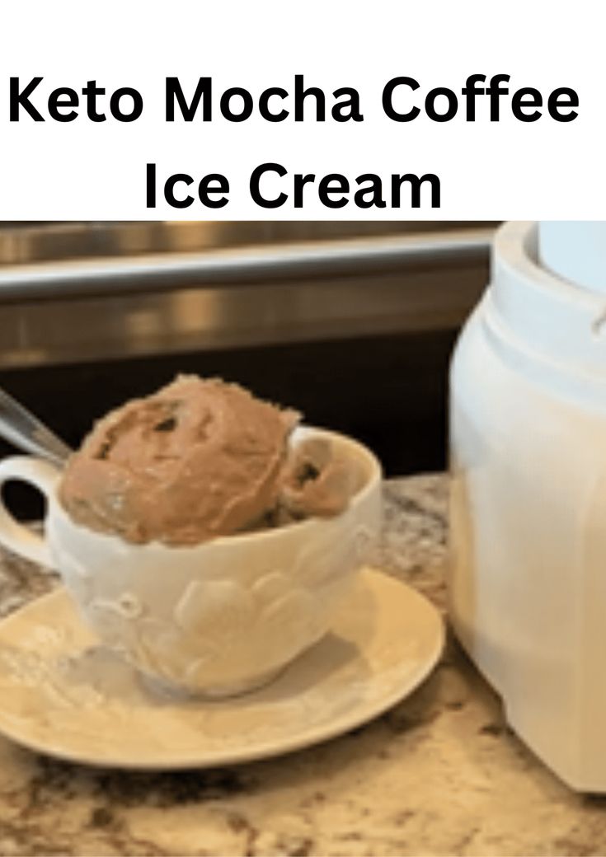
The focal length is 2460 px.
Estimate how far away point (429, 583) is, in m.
0.795
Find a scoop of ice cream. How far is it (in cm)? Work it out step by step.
Location: (179, 465)
Opposite edges: (61, 498), (294, 425)
Apparent span = sqrt((294 - 61)^2 + (498 - 425)^2) = 244 px
True span: about 6.7 cm
Distance from the camera = focal length * true span / apparent span = 2460 * 6.7 / 244 = 67.5 cm
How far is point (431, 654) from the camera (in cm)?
72.2
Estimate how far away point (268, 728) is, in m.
0.691
